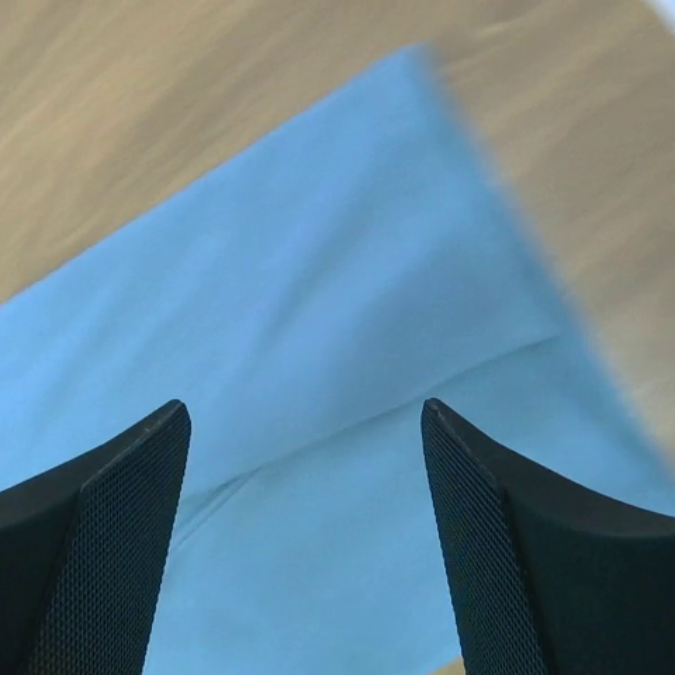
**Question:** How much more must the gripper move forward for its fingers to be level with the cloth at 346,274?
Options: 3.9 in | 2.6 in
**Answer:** 3.9 in

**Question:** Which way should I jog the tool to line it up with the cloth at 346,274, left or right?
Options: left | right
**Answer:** right

